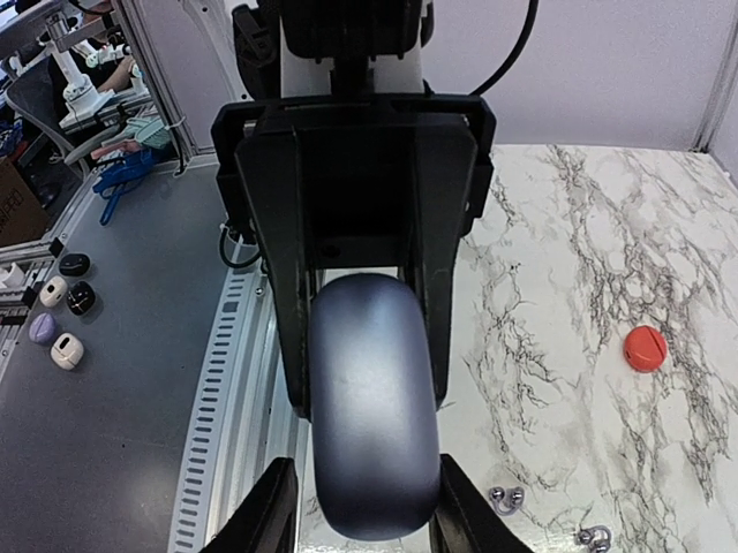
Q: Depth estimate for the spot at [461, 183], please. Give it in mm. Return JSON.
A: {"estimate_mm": 107}
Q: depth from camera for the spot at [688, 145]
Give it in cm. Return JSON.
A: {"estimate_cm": 60}
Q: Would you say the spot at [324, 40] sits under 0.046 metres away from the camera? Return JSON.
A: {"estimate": false}
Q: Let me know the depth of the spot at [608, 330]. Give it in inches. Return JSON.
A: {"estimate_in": 14}
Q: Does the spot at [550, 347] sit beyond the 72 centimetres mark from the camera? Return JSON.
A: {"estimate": false}
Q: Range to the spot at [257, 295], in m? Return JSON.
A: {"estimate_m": 0.45}
